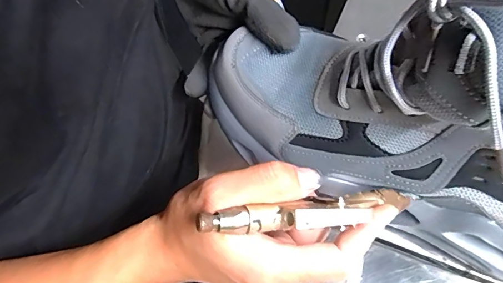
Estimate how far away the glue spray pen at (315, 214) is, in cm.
19.8
